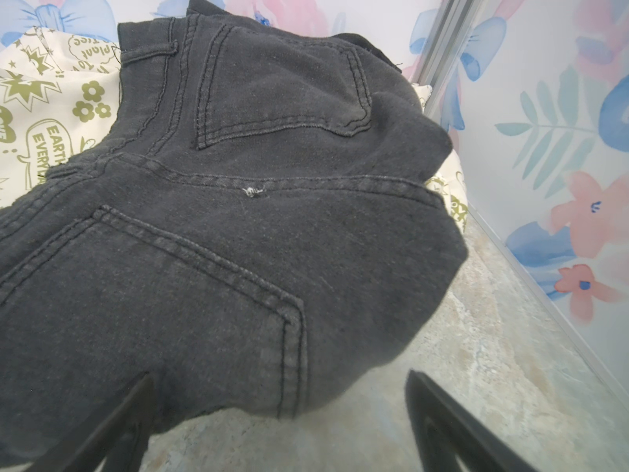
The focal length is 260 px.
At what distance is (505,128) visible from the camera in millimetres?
344

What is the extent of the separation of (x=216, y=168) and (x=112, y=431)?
0.127 metres

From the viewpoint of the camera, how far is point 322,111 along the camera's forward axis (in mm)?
168

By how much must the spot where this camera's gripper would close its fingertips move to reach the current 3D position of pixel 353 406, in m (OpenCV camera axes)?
(0.035, 0.043, 0.064)

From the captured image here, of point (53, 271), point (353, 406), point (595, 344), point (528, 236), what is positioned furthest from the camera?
point (528, 236)

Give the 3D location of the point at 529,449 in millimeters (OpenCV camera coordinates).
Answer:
(121, 113, 167)

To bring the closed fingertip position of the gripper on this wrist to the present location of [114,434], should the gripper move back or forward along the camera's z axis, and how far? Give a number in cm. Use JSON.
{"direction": "back", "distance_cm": 3.0}

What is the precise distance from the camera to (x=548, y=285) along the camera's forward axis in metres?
0.308

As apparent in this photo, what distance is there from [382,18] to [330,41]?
0.712 feet

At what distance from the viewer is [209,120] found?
0.173 meters

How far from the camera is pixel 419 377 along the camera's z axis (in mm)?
94

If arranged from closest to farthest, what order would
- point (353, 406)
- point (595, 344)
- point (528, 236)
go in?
point (353, 406) < point (595, 344) < point (528, 236)

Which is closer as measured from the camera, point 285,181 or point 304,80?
point 285,181

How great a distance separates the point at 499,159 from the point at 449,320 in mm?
238

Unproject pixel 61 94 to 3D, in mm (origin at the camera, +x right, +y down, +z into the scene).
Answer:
(-222, -118, 206)

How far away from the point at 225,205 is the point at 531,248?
341 millimetres

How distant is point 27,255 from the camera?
101 millimetres

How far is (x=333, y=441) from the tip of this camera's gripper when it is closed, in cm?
7.7

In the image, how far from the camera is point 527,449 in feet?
0.547

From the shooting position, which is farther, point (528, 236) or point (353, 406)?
point (528, 236)

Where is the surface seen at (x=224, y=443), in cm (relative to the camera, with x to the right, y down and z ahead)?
(-4.7, 10.1, 13.2)

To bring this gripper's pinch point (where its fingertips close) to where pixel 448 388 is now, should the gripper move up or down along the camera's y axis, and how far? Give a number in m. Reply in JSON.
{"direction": "down", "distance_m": 0.039}

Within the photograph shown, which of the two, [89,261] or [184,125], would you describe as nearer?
[89,261]

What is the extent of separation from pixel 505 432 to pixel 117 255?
0.229m

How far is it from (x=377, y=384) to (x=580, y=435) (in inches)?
4.78

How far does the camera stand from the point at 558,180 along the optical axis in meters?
0.296

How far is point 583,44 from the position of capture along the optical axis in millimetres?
274
